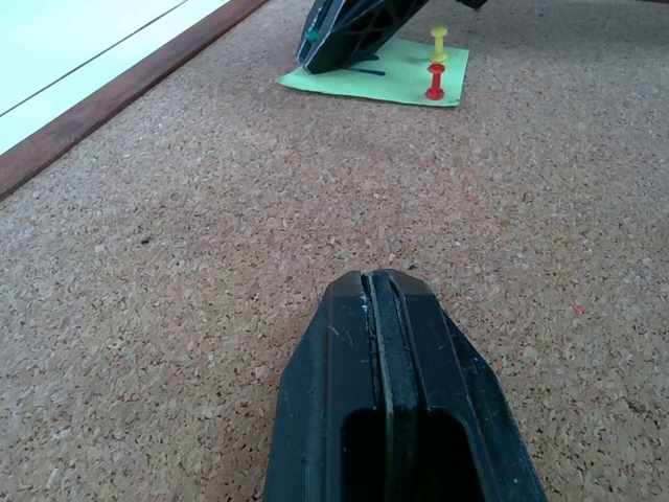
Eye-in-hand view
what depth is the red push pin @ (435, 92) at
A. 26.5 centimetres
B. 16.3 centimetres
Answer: B
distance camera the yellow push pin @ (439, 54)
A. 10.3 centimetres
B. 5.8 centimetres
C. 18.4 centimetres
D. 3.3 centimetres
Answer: C
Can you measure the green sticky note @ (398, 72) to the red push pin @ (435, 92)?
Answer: 2.3 centimetres.
